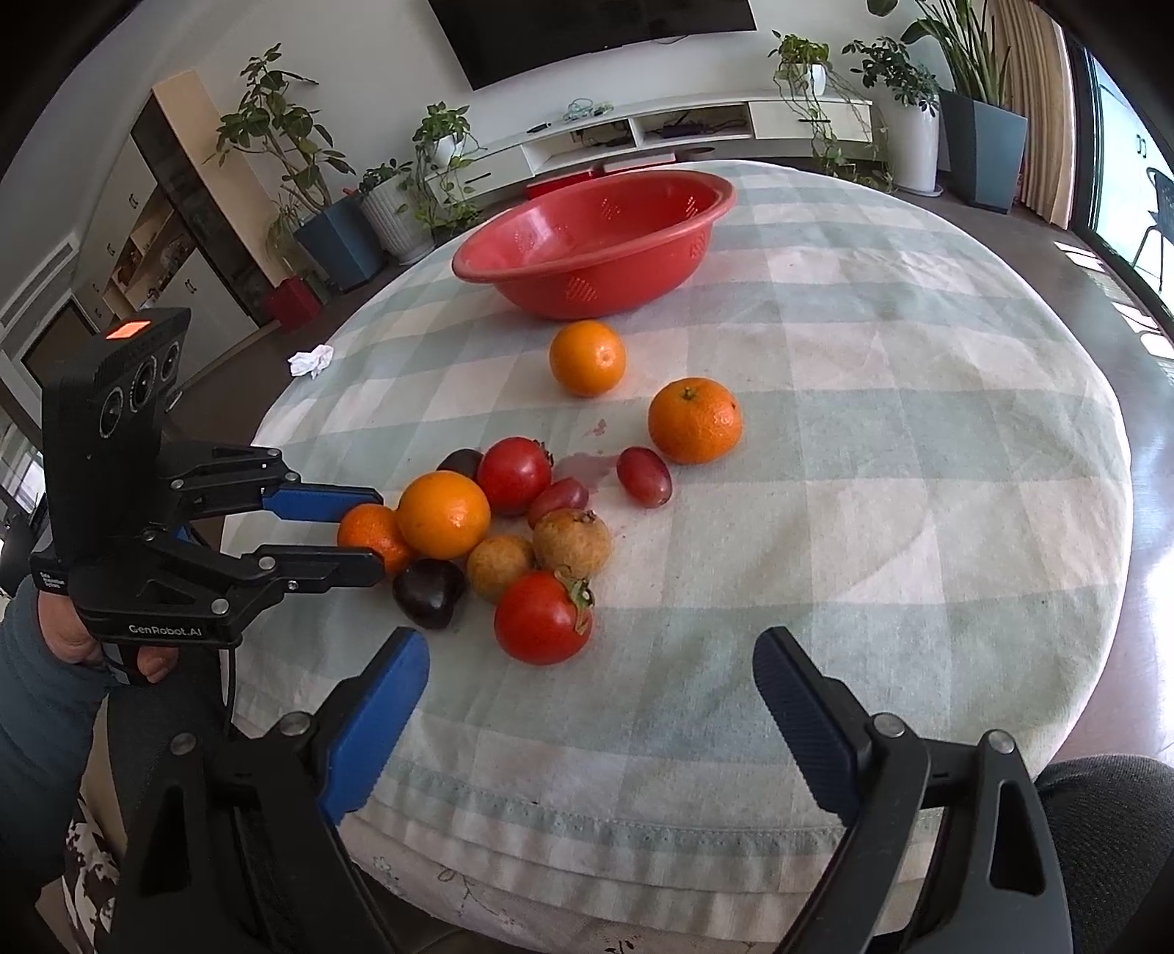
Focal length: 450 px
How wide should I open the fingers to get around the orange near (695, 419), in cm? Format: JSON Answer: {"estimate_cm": 3.7}
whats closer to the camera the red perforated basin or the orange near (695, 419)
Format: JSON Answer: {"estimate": "orange"}
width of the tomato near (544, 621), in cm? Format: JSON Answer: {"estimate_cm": 3.2}
